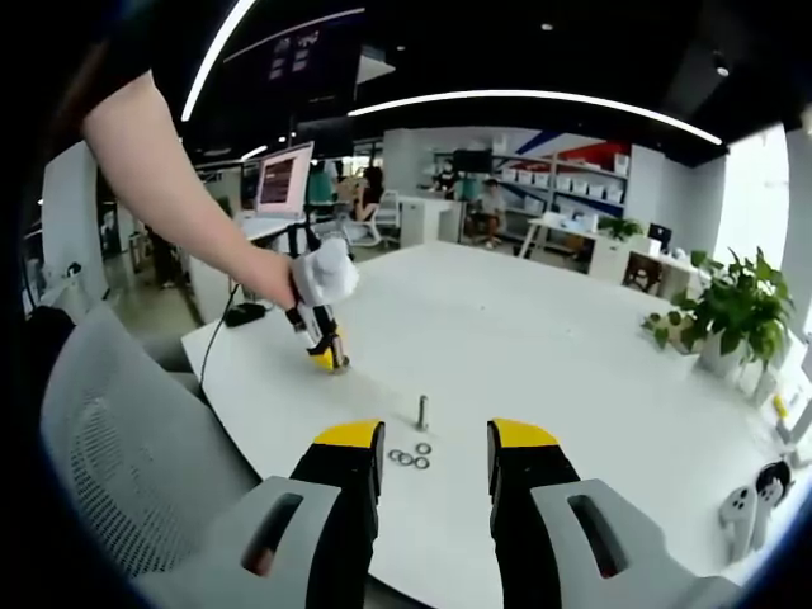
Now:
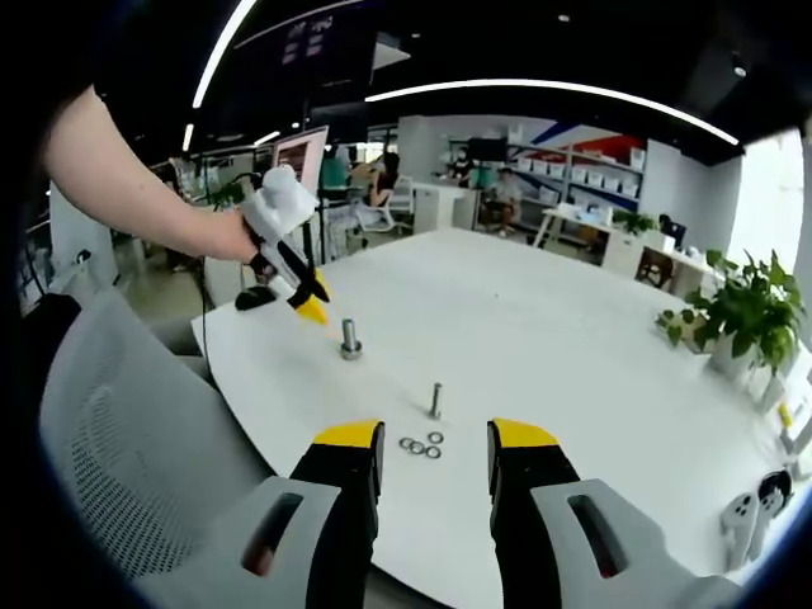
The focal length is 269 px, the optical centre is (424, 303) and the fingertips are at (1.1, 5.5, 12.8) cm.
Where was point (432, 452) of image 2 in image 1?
[420, 462]
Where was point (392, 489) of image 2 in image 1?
[388, 493]
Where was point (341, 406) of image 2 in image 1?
[330, 418]
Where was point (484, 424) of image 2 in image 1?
[483, 426]
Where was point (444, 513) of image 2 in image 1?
[435, 521]
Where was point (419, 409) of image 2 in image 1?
[406, 421]
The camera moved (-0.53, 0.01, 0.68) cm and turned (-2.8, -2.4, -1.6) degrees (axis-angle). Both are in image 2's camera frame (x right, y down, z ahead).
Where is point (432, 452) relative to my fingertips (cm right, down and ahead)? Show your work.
In image 1: (420, 462)
Lens distortion: too large to triangulate
Depth by eye ≈ 27.3 cm
Right of the camera ≈ 0.9 cm
Down from the camera ≈ 16.9 cm
From the fingertips = (right, down, depth) − fingertips = (0.9, 16.9, 27.3) − (1.1, 5.5, 12.8) = (-0.2, 11.4, 14.5) cm
Is that point where the fingertips would close? no
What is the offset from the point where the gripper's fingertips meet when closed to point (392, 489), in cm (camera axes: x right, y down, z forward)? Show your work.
In image 1: (388, 493)
Lens distortion: too large to triangulate
Depth by eye ≈ 22.8 cm
Right of the camera ≈ -3.3 cm
Down from the camera ≈ 19.1 cm
From the fingertips = (right, down, depth) − fingertips = (-3.3, 19.1, 22.8) − (1.1, 5.5, 12.8) = (-4.4, 13.6, 10.0) cm
Is that point where the fingertips would close? no
